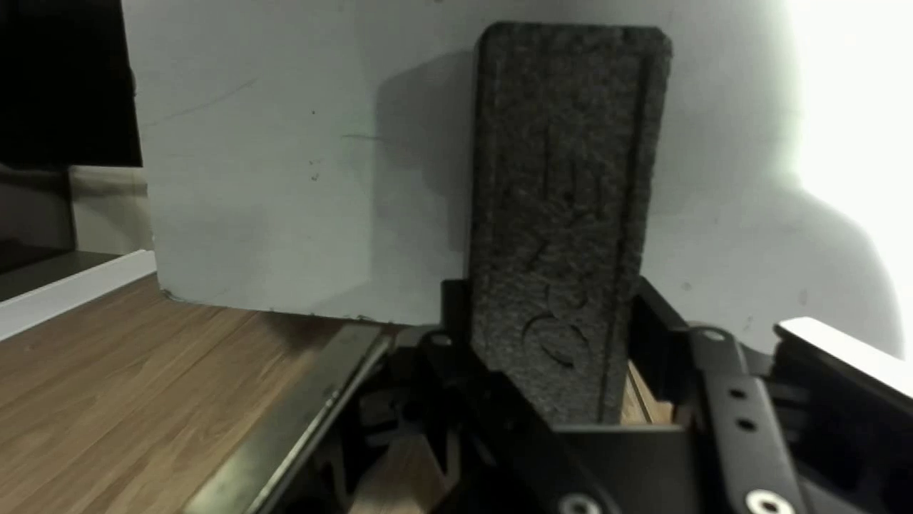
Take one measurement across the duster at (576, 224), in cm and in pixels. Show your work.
True size: about 5.0 cm
Opposite edges: (471, 221), (646, 227)
Apparent size = sqrt((646 - 471)^2 + (227 - 221)^2) = 175 px
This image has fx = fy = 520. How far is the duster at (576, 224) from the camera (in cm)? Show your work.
Depth = focal length * true size / apparent size = 520 * 5.0 / 175 = 14.9 cm
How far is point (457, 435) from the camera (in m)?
0.100
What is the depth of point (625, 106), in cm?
14.4
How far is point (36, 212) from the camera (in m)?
1.327
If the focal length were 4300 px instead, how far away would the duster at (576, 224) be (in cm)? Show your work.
Depth = focal length * true size / apparent size = 4300 * 5.0 / 175 = 122.9 cm
